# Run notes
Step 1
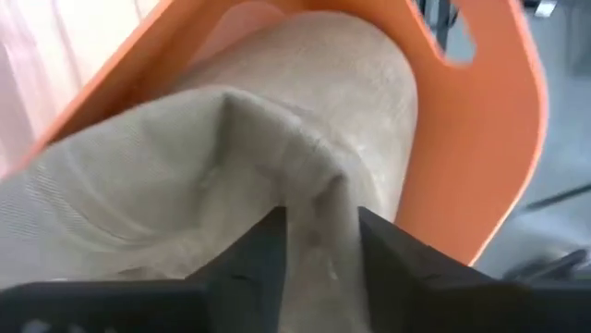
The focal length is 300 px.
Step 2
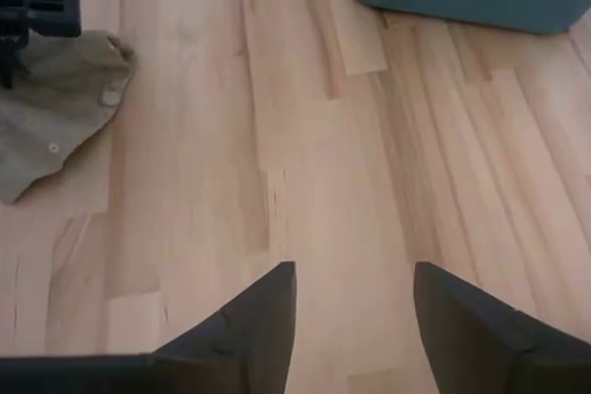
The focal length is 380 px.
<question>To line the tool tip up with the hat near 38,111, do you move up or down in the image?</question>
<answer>Shift up, then it points at the hat near 38,111.</answer>
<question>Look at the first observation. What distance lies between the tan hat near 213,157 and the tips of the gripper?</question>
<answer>It measures 0.044 m.</answer>
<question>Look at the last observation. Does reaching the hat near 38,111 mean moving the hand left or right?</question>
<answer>The answer is left.</answer>
